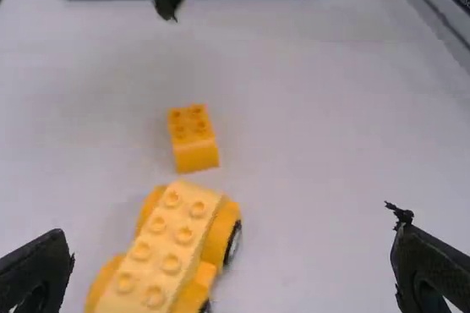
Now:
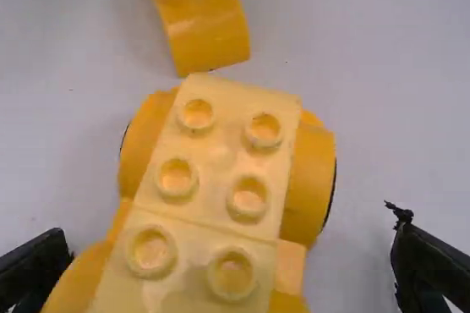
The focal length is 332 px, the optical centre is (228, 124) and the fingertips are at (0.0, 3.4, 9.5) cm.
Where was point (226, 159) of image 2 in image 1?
[180, 219]
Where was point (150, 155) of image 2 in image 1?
[149, 216]
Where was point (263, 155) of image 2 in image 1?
[195, 218]
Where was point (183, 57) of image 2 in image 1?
[180, 164]
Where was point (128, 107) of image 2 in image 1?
[145, 190]
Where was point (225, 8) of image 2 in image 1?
[205, 140]
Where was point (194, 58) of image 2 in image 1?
[187, 165]
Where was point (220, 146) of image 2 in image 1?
[178, 213]
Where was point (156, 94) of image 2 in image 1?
[159, 186]
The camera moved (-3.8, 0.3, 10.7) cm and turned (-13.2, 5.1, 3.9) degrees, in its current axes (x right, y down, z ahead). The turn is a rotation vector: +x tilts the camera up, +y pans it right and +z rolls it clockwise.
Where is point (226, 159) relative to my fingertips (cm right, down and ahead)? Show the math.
Match in image 1: (180, 219)
Lens distortion: small
Without the rotation = (180, 219) rotated by (13.2, -5.1, -3.9) degrees = (156, 145)
Parallax in x = 156 - 226 = -70 px
Pixels from centre = 156 - 228 = -72 px
Depth = (focal length * move right - pixels from centre * move ahead) / parallax = (332 * (-3.8) - (-72) * 10.7) / (-70) = (-1261.6 - (-770.4)) / (-70) = -491.2 / (-70) = 7.0 cm
Right of the camera = (x - centre x) * depth / focal length = (226 - 228) * 7.0 / 332 = 0.0 cm
Down from the camera = (y - centre y) * depth / focal length = (159 - 124) * 7.0 / 332 = 0.7 cm
From the fingertips = (right, down, depth) - fingertips = (0.0, 0.7, 7.0) - (0.0, 3.4, 9.5) = (0.0, -2.7, -2.5) cm
Would closing now pinch that exact spot? no
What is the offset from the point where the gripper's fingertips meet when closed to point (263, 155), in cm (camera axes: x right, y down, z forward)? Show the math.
Match in image 1: (195, 218)
Lens distortion: small
Without the rotation = (195, 218) rotated by (13.2, -5.1, -3.9) degrees = (170, 143)
Parallax in x = 170 - 263 = -93 px
Pixels from centre = 170 - 228 = -58 px
Depth = (focal length * move right - pixels from centre * move ahead) / parallax = (332 * (-3.8) - (-58) * 10.7) / (-93) = (-1261.6 - (-620.6)) / (-93) = -641 / (-93) = 6.9 cm
Right of the camera = (x - centre x) * depth / focal length = (263 - 228) * 6.9 / 332 = 0.7 cm
Down from the camera = (y - centre y) * depth / focal length = (155 - 124) * 6.9 / 332 = 0.6 cm
From the fingertips = (right, down, depth) - fingertips = (0.7, 0.6, 6.9) - (0.0, 3.4, 9.5) = (0.7, -2.8, -2.6) cm
Would closing now pinch that exact spot? no
